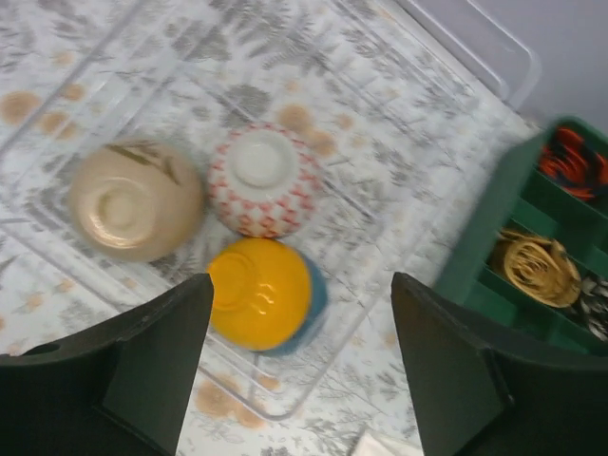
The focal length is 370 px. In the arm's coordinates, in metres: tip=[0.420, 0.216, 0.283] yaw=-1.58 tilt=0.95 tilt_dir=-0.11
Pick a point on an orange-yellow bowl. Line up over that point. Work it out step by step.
Orange-yellow bowl: at (258, 290)
Going straight down, the gripper lands at: (276, 269)
Error right in the picture ≈ -0.016 m
Error up in the picture ≈ -0.018 m
Picture right, in the arm's axes = (cos(yaw), sin(yaw)) = (cos(-1.58), sin(-1.58)) = (-0.009, -1.000)
Picture up, in the arm's axes = (-sin(yaw), cos(yaw)) = (1.000, -0.009)
Move = error right · picture right + error up · picture up = -0.016 · (-0.009, -1.000) + (-0.018) · (1.000, -0.009) = (-0.018, 0.016) m
Target = tip + move = (0.420, 0.216) + (-0.018, 0.016) = (0.402, 0.232) m
Distance to move = √((-0.018)² + 0.016²) = 0.024 m
Already lined up (within 0.02 m)? 0.024 ≥ 0.02, so no
